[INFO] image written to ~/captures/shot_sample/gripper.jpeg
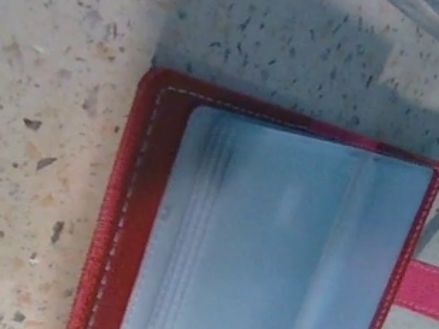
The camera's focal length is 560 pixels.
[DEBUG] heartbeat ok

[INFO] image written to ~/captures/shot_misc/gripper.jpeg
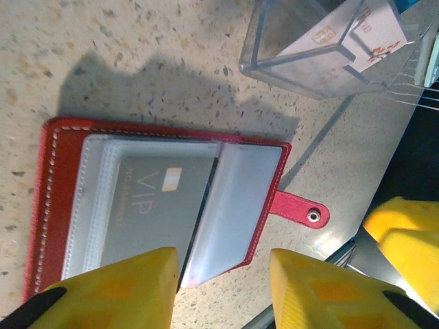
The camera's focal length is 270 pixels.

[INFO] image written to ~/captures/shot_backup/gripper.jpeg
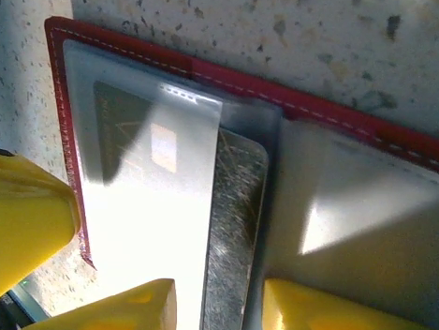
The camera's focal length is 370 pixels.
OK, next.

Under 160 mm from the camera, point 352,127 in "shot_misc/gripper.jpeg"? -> no
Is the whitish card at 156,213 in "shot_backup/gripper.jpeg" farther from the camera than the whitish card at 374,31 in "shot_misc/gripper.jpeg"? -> no
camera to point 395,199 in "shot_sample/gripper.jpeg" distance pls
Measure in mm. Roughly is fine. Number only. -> 190
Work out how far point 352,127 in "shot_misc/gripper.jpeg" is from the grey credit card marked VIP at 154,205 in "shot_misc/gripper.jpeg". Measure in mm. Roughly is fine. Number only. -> 263
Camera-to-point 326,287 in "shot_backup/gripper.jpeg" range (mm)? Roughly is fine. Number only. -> 80
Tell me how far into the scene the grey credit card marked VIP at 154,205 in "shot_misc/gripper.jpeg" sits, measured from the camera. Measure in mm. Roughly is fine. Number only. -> 116
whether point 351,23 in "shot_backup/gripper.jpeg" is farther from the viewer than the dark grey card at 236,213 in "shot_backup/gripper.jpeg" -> no
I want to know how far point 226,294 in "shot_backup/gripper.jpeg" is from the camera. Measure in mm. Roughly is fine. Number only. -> 95
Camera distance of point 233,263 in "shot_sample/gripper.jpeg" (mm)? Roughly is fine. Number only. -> 124
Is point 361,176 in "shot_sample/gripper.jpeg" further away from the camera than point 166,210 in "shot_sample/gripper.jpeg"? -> yes
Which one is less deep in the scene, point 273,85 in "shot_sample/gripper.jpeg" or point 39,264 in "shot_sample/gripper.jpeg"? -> point 39,264 in "shot_sample/gripper.jpeg"
